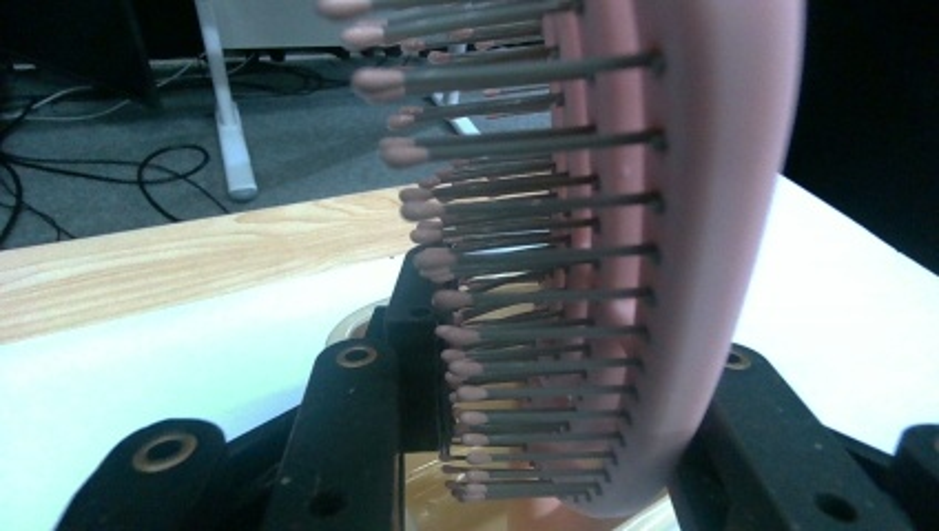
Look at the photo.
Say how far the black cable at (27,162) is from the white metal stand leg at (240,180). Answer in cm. 56.0
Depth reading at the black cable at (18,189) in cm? 119.6
